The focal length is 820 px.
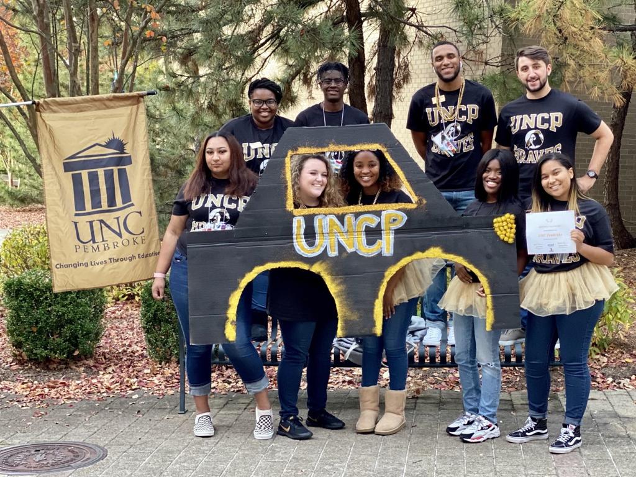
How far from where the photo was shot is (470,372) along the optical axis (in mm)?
4793

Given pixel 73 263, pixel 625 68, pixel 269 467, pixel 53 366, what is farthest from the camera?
pixel 625 68

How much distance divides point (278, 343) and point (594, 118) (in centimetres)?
249

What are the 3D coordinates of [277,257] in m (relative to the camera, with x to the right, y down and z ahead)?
(-0.22, 0.10, 4.46)

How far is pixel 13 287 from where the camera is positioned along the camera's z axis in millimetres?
6664

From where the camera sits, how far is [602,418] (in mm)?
5062

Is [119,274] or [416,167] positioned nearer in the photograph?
[416,167]

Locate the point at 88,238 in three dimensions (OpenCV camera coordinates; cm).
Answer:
(-151, 0, 543)

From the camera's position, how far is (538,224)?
14.1ft

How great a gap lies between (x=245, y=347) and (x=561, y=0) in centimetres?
461

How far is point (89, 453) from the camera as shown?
4.69m

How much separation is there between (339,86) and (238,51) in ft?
12.4

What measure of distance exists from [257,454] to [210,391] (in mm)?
1197

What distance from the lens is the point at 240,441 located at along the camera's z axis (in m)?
4.82

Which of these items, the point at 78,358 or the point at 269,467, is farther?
the point at 78,358

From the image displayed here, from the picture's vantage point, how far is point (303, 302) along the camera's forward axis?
4.67m

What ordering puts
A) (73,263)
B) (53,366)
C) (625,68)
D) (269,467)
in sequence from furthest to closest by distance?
(625,68) → (53,366) → (73,263) → (269,467)

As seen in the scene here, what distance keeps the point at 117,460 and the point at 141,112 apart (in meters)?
2.28

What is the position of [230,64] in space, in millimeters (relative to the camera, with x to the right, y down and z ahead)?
(-972, -1933, 9172)

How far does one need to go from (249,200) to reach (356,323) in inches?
35.2

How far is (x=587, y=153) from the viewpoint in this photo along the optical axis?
492 inches

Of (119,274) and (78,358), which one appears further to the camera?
(78,358)

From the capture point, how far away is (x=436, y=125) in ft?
17.9
